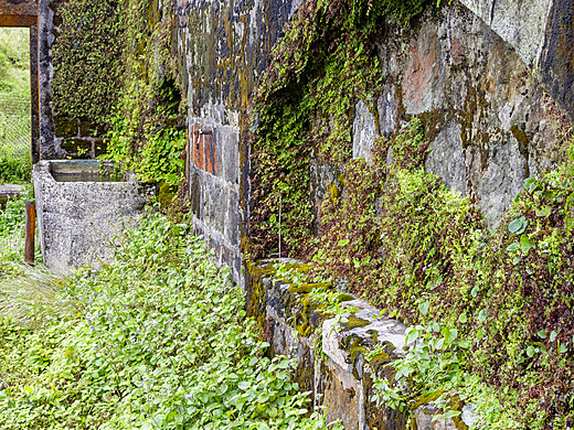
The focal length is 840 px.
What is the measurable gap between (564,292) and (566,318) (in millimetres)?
59

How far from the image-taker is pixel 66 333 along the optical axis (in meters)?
4.84

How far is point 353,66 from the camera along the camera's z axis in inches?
132

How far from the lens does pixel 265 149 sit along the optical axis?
3.89 m

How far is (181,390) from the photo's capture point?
3.58 m

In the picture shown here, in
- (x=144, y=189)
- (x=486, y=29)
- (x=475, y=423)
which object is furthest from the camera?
(x=144, y=189)

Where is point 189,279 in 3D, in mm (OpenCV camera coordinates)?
(-538, 355, 4692)

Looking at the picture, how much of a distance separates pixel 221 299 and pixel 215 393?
0.77 metres

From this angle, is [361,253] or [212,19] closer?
[361,253]

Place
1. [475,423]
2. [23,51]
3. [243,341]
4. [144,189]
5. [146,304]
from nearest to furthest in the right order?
[475,423]
[243,341]
[146,304]
[144,189]
[23,51]

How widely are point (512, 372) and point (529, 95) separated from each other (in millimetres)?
722

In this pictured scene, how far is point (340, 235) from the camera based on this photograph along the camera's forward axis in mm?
3446

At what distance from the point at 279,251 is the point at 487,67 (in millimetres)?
1752

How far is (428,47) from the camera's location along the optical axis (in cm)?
279

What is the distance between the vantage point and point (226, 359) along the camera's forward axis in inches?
143

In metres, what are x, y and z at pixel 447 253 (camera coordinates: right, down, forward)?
(0.51, 0.12, 2.64)

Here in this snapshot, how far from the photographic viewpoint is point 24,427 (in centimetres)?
394

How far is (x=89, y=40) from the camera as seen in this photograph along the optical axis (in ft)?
27.8

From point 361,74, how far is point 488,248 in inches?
47.3

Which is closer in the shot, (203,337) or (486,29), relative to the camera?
(486,29)

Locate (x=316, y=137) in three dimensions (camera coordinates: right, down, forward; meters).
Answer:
(0.13, -0.36, 3.82)

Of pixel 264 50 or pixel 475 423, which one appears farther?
pixel 264 50

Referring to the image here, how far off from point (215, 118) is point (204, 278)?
0.88 meters
